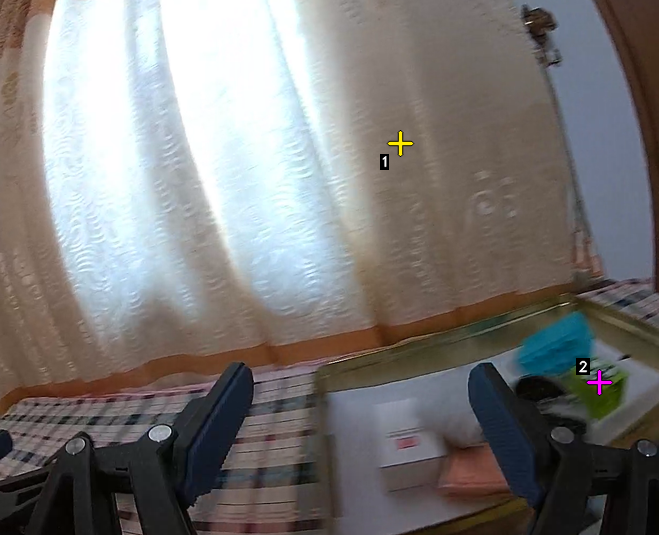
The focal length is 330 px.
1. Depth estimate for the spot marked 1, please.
Approx. 35.4 cm
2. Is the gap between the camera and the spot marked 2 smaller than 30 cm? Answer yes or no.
Yes
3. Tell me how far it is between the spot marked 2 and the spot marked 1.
Approx. 31.6 cm
